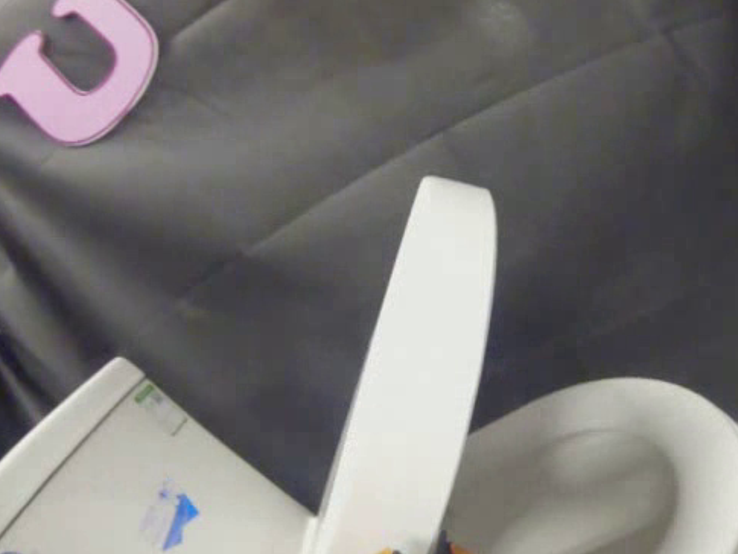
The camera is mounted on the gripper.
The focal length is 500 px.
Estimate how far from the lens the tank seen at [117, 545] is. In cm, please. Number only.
33
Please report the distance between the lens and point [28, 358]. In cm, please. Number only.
71
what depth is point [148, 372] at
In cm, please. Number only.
83
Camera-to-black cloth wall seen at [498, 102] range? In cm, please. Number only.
59
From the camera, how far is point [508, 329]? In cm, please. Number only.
69
